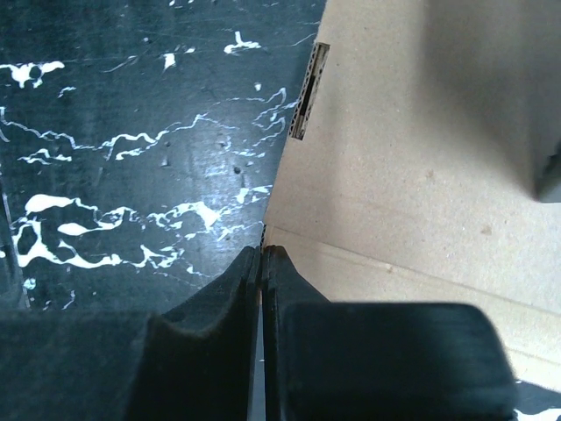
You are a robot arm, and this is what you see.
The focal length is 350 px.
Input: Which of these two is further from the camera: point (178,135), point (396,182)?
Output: point (178,135)
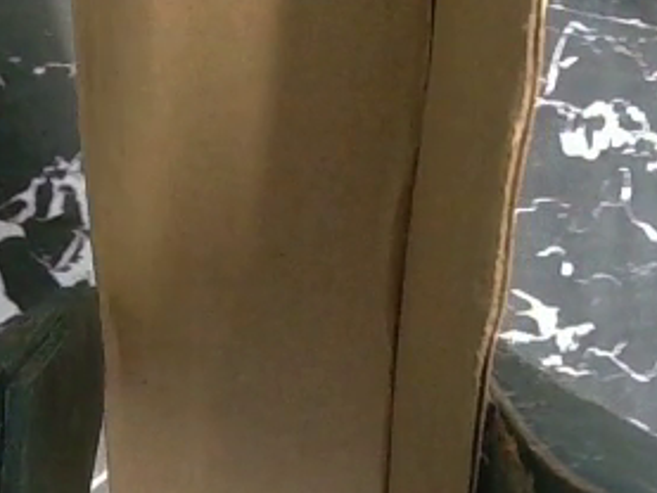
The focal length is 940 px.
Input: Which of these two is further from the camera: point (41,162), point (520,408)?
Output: point (41,162)
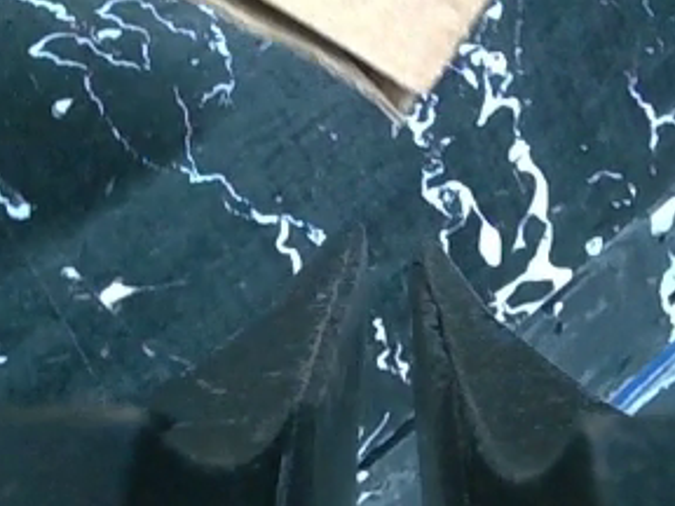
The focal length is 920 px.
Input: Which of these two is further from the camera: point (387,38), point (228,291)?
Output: point (228,291)
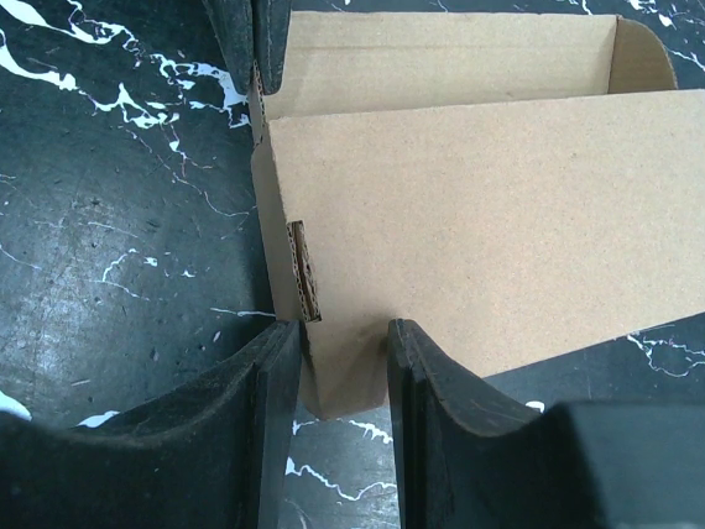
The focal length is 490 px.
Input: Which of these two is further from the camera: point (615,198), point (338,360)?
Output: point (615,198)
